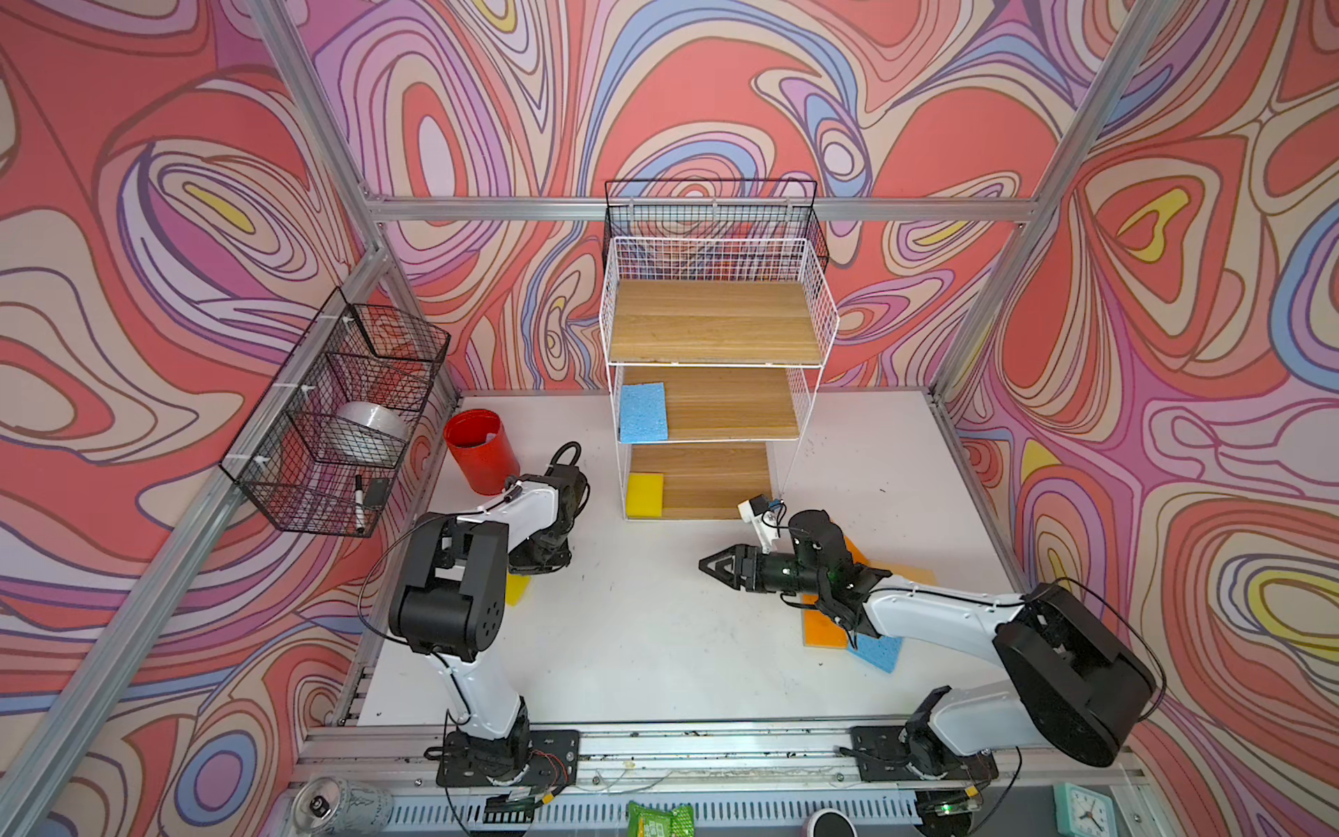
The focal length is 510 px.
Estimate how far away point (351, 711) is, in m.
0.80
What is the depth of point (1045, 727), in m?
0.46
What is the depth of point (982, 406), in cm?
112.4
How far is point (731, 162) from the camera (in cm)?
90.5
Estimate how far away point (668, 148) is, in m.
0.88
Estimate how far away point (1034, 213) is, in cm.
93.0
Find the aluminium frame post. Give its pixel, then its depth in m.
(1132, 34), 0.740 m
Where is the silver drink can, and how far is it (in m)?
(334, 805), 0.586 m
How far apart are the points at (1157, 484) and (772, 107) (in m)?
0.80
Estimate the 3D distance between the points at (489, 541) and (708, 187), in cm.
74.9
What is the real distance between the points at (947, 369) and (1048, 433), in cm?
34.9
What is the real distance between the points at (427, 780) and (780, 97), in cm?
116.8
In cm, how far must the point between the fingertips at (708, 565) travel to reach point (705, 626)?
12.8
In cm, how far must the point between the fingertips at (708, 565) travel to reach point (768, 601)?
16.0
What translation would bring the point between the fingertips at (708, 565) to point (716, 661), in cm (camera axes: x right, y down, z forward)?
1.4, 16.4, 1.8
